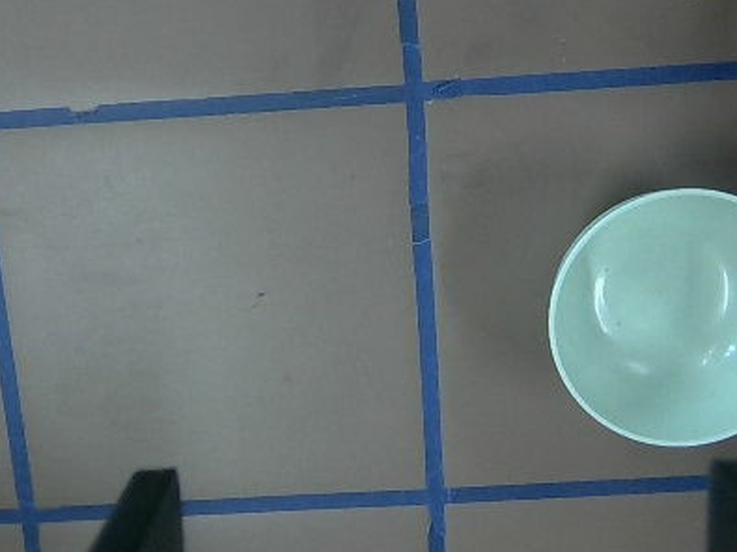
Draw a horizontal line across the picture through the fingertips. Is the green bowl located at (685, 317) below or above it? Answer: Above
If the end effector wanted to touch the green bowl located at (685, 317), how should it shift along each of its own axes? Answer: Right 16.0 cm, down 5.9 cm, forward 31.8 cm
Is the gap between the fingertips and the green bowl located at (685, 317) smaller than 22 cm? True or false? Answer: False
